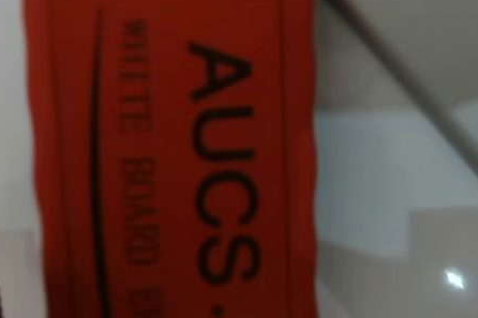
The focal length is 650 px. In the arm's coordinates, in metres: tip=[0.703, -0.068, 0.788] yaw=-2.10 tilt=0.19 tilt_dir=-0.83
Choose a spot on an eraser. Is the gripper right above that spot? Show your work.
Eraser: pixel (175, 159)
Going straight down, the gripper lands at: (235, 262)
Gap right in the picture ≈ -0.013 m
Gap up in the picture ≈ 0.022 m
Picture right, in the arm's axes = (cos(yaw), sin(yaw)) = (cos(-2.10), sin(-2.10)) = (-0.505, -0.863)
Picture up, in the arm's axes = (-sin(yaw), cos(yaw)) = (0.863, -0.505)
Move = gap right × picture right + gap up × picture up = -0.013 × (-0.505, -0.863) + 0.022 × (0.863, -0.505) = (0.026, 0.000) m
Goal = tip + move = (0.703, -0.068) + (0.026, 0.000) = (0.729, -0.068) m
Length of the move = √(0.026² + 0.000²) = 0.026 m
Lined up (within 0.02 m)? 0.026 ≥ 0.02, so no
